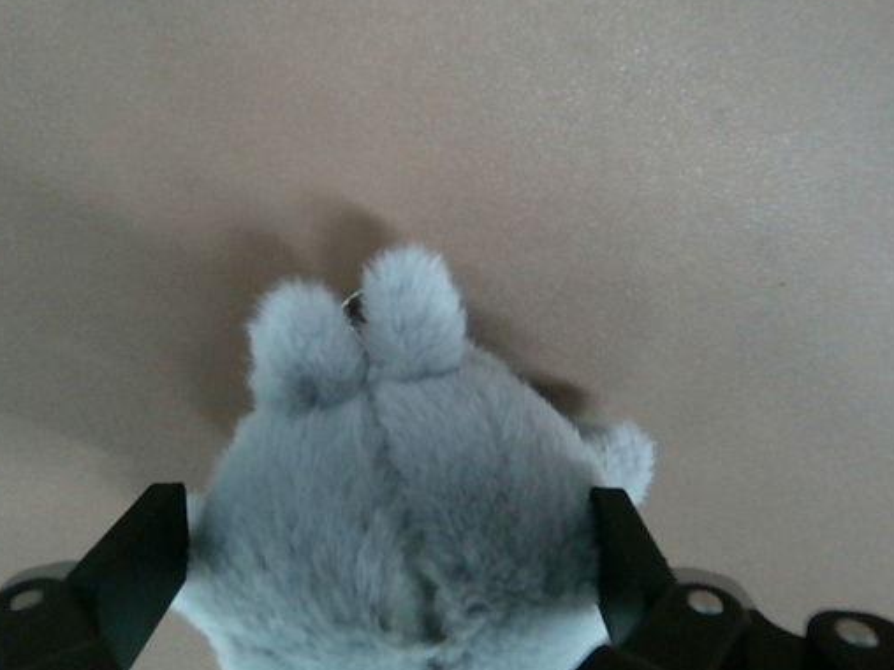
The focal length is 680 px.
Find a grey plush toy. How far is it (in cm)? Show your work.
Location: (400, 491)
Endpoints: (233, 439), (594, 539)
Span in the image = sqrt((594 - 233)^2 + (539 - 439)^2) = 375 px
Actual span ≈ 7.6 cm
Depth = focal length * actual span / span in the image = 680 * 7.6 / 375 = 13.8 cm
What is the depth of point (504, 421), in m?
0.14
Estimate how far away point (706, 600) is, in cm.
10.3
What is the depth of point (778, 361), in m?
0.18
